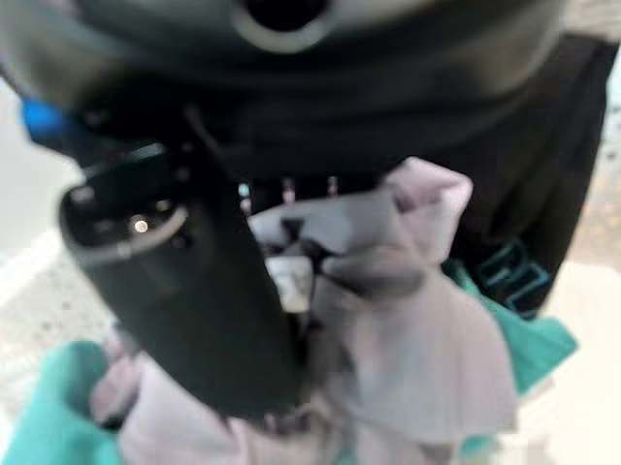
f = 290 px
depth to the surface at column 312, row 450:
0.089 metres.
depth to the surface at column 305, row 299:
0.089 metres.
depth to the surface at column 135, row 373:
0.115 metres.
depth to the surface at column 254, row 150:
0.064 metres.
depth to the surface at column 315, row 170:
0.074 metres.
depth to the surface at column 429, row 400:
0.086 metres.
